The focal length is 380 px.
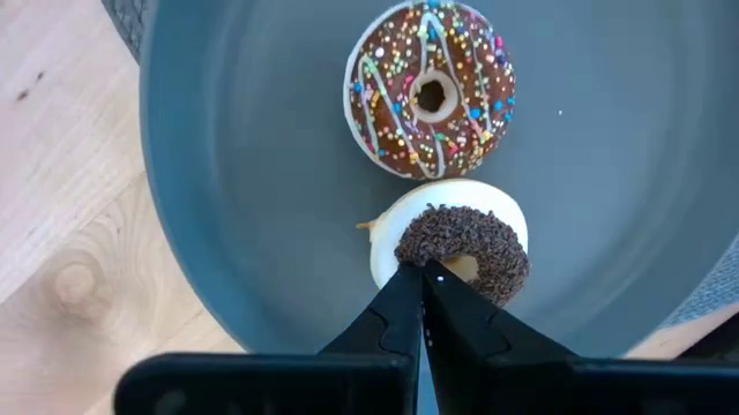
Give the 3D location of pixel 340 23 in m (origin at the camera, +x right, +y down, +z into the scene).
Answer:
(-0.009, -0.054, 0.106)

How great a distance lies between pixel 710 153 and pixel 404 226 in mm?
121

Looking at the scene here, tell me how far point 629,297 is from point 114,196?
0.19 m

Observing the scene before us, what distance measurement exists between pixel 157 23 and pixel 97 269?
8.5cm

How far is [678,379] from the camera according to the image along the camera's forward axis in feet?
0.11

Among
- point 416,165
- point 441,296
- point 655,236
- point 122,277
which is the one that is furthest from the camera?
point 655,236

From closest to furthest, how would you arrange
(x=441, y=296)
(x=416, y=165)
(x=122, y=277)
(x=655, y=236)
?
(x=441, y=296), (x=416, y=165), (x=122, y=277), (x=655, y=236)

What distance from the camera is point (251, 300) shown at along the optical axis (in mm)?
121

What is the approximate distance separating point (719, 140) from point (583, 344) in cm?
9.1

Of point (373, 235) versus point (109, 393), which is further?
point (109, 393)

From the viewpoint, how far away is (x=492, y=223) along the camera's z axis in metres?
0.11

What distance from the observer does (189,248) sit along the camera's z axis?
0.10m

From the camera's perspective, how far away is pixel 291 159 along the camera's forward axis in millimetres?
117

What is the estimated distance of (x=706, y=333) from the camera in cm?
18.8

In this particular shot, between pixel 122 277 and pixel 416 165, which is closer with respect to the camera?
pixel 416 165

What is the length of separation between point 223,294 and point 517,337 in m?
0.09

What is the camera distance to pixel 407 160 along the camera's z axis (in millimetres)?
104

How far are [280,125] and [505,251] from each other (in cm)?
7.7

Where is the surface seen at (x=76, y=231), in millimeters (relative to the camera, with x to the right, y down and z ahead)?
(-94, 6, 118)

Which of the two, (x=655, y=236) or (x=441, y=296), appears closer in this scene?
(x=441, y=296)

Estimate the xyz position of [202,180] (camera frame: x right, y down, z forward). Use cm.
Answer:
(-4.9, -0.9, 10.7)

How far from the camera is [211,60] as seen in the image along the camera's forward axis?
9.8 centimetres

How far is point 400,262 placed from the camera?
0.11 meters
